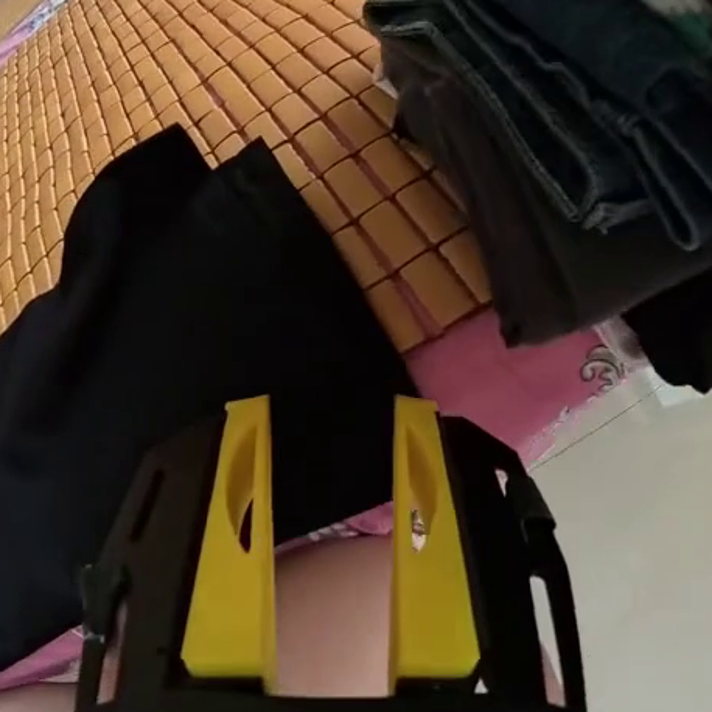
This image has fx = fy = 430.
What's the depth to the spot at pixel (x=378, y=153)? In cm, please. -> Close to 23.1 cm.
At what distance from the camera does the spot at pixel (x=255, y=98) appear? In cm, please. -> I'd estimate 27.1 cm.
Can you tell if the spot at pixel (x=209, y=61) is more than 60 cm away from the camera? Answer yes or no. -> No.
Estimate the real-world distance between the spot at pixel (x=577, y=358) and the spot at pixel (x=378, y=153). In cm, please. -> 15.1 cm or so.
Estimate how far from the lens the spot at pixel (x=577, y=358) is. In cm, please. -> Around 20.2 cm.
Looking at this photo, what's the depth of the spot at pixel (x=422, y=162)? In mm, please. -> 223 mm or so.
